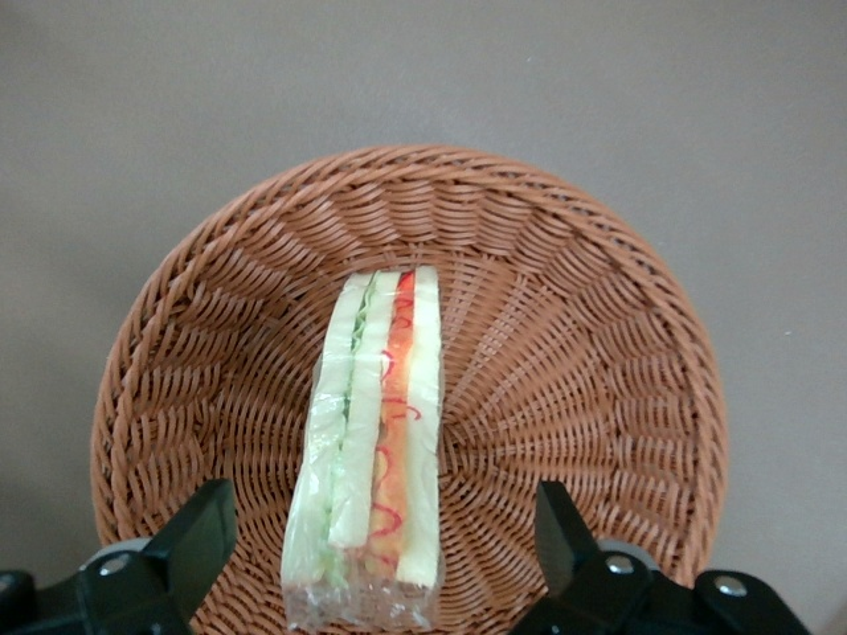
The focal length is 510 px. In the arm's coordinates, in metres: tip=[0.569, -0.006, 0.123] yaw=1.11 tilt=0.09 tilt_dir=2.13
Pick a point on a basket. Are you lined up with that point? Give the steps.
Basket: at (584, 384)
Where the gripper would land: (389, 484)
Offset right in the picture ≈ 0.102 m
Offset up in the picture ≈ 0.010 m
Picture right, in the arm's axes = (cos(yaw), sin(yaw)) = (cos(1.11), sin(1.11)) = (0.445, 0.896)
Picture up, in the arm's axes = (-sin(yaw), cos(yaw)) = (-0.896, 0.445)
Move = offset right × picture right + offset up × picture up = 0.102 × (0.445, 0.896) + 0.010 × (-0.896, 0.445) = (0.036, 0.096) m
New position = tip + move = (0.569, -0.006) + (0.036, 0.096) = (0.605, 0.090) m
Length of the move = √(0.036² + 0.096²) = 0.103 m
Lined up (within 0.02 m)? 0.103 ≥ 0.02, so no
